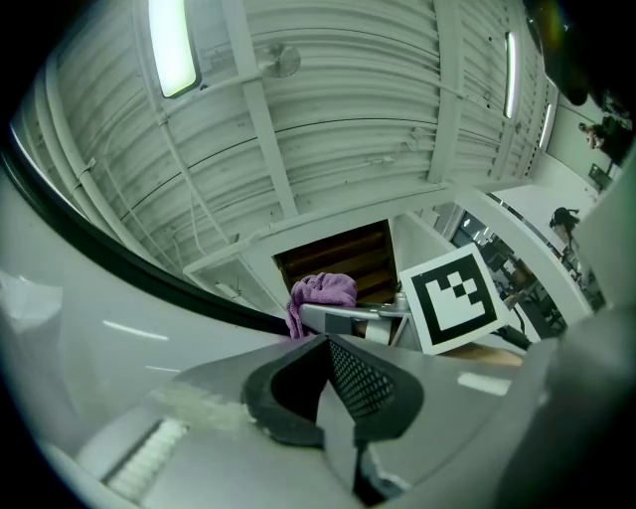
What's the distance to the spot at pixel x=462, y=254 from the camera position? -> The depth is 9.3 centimetres.
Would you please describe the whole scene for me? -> This is a wide, distorted view from a gripper, looking toward an indoor space with a pale ridged ceiling and bright lights. Beyond the dark gripper jaws are a bunched purple cloth and a card with a black and white pattern. People and dark equipment can be seen in the background on the right.
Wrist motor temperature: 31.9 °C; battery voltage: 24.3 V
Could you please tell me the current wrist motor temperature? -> The wrist motor temperature is 31.9 °C.
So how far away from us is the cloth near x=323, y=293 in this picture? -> Maybe 16.9 centimetres.
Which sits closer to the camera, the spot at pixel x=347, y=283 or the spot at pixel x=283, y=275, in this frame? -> The spot at pixel x=347, y=283 is closest.
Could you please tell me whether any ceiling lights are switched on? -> Yes, they are on.
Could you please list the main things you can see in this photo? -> I can see a dark gripper, a purple cloth, a black and white square marker, a brown slatted area, ceiling lights and some people in the background.
